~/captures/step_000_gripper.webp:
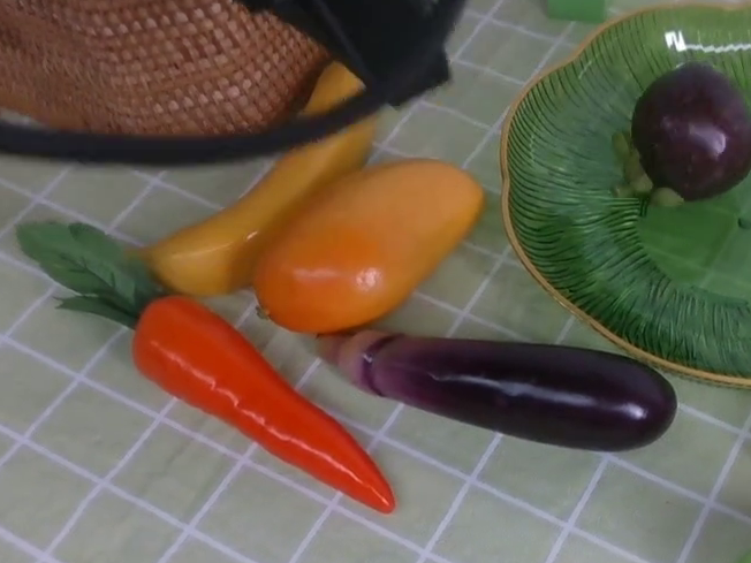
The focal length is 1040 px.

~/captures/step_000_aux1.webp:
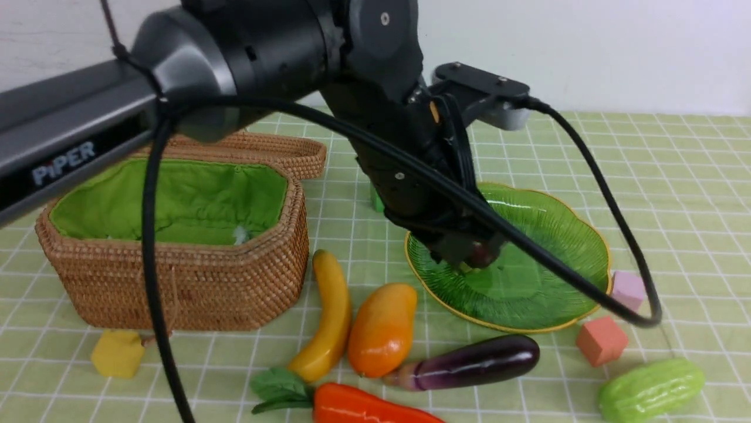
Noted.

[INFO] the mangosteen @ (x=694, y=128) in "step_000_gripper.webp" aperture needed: 5.4 cm.
